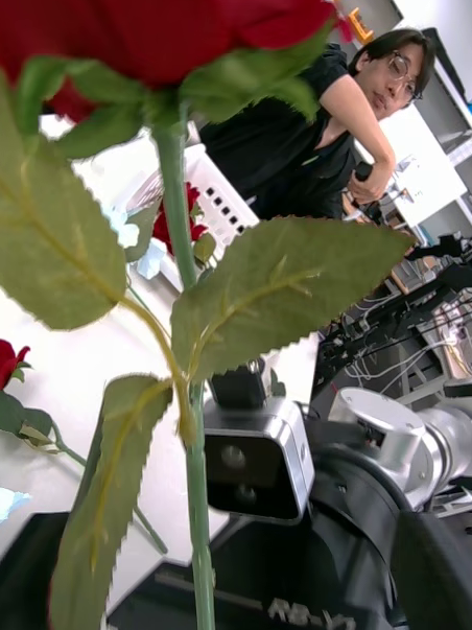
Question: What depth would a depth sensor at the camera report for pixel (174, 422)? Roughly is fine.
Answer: 0.55 m.

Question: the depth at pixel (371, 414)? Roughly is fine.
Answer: 0.28 m.

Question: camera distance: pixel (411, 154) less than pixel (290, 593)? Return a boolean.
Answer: False

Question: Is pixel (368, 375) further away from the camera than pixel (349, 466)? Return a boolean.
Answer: True

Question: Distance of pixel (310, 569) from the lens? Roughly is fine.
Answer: 0.16 m.

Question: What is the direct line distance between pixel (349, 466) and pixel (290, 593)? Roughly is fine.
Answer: 0.09 m.

